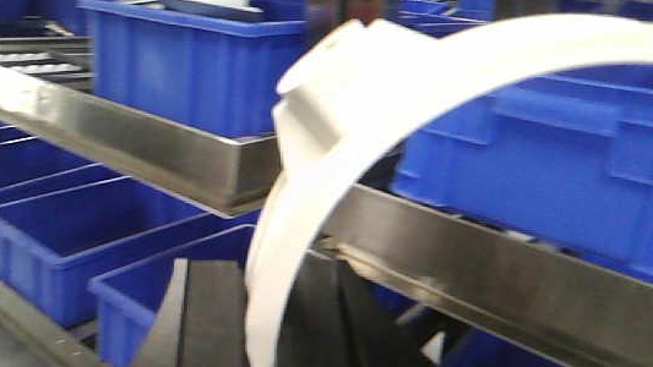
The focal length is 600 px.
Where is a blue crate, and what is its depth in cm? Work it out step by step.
Location: (202, 72)
Endpoints: (191, 125), (193, 15)
Size in the image = √((193 − 191)² + (125 − 15)²) = 110 px
True size ≈ 14.8 cm
Depth = focal length × true size ÷ size in the image = 600 × 14.8 ÷ 110 = 80.7 cm
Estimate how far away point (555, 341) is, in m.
0.576
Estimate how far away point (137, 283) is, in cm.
135.8
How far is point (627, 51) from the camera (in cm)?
9.1
